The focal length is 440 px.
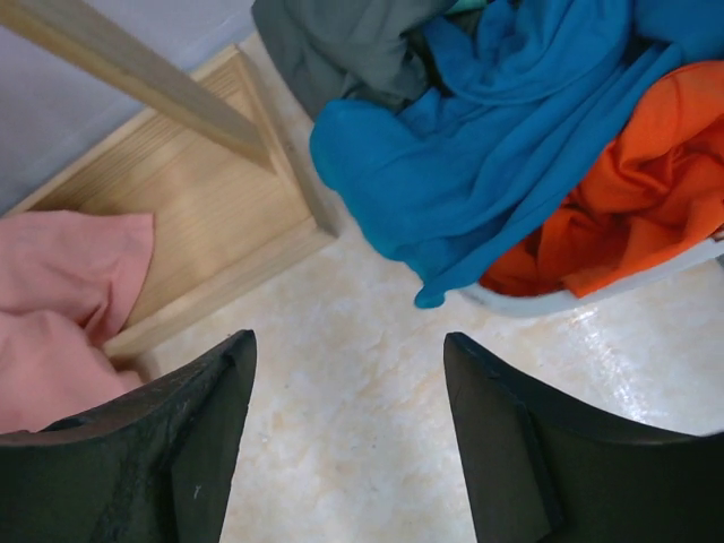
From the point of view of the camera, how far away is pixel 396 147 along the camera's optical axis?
0.806 feet

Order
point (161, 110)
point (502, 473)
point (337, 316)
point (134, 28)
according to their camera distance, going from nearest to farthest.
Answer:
1. point (502, 473)
2. point (161, 110)
3. point (337, 316)
4. point (134, 28)

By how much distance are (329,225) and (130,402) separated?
38.1 cm

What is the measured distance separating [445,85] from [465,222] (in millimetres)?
100

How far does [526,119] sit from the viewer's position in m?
0.248

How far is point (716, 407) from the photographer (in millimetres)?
352

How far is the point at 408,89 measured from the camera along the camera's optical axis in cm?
24.5

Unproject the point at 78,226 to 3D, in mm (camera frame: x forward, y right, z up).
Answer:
(507, -327, 56)

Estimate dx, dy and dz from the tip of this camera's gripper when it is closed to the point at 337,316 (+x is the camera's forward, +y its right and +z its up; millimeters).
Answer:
(310, -21, -22)

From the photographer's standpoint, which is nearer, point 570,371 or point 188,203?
point 570,371

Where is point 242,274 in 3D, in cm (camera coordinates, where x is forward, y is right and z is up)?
(44.0, -11.8, 0.1)

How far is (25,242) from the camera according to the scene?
0.499 meters

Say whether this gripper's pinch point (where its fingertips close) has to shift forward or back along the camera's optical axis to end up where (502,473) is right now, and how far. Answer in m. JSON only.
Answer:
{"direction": "back", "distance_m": 0.059}

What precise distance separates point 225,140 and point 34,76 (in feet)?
1.038

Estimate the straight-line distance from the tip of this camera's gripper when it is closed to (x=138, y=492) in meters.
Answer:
0.089

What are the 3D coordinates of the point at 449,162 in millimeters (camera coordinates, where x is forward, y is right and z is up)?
(252, 50, 64)

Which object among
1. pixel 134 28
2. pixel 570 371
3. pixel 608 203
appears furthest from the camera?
pixel 134 28

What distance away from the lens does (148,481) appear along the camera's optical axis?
0.230 ft

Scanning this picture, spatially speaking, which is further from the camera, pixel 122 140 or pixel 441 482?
pixel 122 140

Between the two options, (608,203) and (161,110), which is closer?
(608,203)

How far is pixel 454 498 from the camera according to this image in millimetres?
406

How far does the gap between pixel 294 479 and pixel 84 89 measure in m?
0.532

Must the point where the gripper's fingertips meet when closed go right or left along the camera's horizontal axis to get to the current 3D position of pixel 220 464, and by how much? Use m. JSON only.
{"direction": "left", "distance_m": 0.031}

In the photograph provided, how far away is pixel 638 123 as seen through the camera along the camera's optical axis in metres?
0.227

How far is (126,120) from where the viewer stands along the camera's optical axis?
60.3cm

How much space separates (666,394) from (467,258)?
267mm

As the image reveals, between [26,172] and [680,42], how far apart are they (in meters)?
0.756
